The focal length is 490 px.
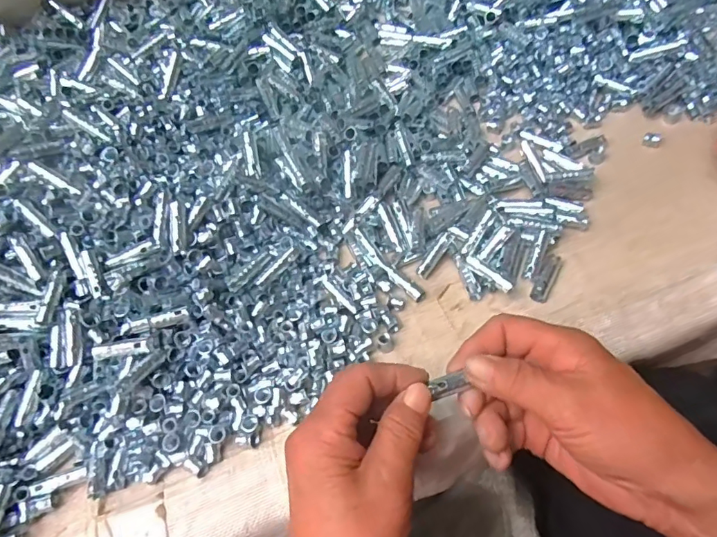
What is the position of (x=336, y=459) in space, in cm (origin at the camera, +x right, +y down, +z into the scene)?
(-1.0, 8.9, 22.7)

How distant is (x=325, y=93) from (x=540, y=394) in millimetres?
354

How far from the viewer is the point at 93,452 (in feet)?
1.070

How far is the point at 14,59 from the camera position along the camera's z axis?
493 mm

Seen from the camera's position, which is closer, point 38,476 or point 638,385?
point 638,385

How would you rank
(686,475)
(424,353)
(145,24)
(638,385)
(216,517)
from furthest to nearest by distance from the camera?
(145,24)
(424,353)
(216,517)
(638,385)
(686,475)

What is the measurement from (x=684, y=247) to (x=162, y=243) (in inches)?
15.31

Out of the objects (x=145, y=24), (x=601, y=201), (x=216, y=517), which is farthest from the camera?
(x=145, y=24)

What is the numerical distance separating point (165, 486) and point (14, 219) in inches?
8.91

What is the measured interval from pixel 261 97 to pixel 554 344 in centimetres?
33.7

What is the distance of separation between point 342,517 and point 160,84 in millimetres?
405

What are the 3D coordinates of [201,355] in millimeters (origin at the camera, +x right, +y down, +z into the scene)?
(-111, 61, 346)

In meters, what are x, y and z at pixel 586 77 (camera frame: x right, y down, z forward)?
(0.213, -0.179, 0.456)

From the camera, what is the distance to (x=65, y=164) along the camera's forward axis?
0.391 meters

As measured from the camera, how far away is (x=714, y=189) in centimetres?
39.2

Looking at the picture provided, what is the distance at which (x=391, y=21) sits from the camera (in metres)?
0.557

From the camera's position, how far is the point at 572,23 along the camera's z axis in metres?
0.456

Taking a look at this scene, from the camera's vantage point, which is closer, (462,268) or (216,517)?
(216,517)

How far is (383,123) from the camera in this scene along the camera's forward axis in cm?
44.3

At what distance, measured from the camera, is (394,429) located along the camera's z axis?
24.6 cm

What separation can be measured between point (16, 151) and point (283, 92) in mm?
223

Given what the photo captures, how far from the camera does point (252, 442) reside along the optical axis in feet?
1.052

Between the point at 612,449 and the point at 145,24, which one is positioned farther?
the point at 145,24
